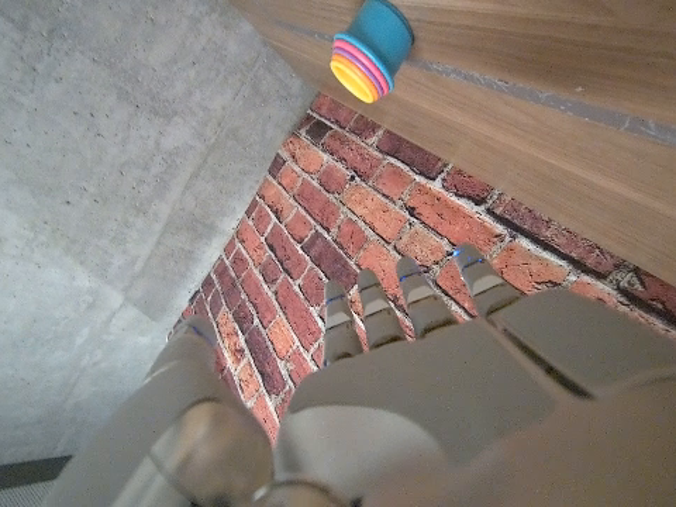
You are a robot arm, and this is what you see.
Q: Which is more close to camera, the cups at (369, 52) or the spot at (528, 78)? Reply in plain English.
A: Of the cups at (369, 52) and the spot at (528, 78), the one in front from the camera's view is the spot at (528, 78).
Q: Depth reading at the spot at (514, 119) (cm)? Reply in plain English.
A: From the lens, the spot at (514, 119) is about 31.2 centimeters away.
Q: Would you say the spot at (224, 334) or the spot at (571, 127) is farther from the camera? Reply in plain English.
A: Checking the spot at (224, 334) against the spot at (571, 127), the farther from the camera turns out to be the spot at (224, 334).
